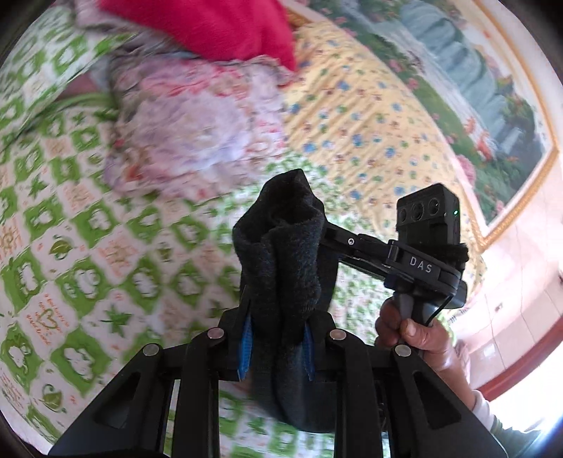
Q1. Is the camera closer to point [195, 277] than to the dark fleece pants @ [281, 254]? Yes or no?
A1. No.

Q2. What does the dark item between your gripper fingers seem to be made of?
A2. It seems to be made of soft fabric.

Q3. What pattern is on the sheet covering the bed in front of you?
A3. Green diamonds and leaves on white

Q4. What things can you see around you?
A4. I can see a patterned bed, pink and red bedding, a yellow patterned cloth, a framed picture, a dark piece of fabric, and a hand holding a black device.

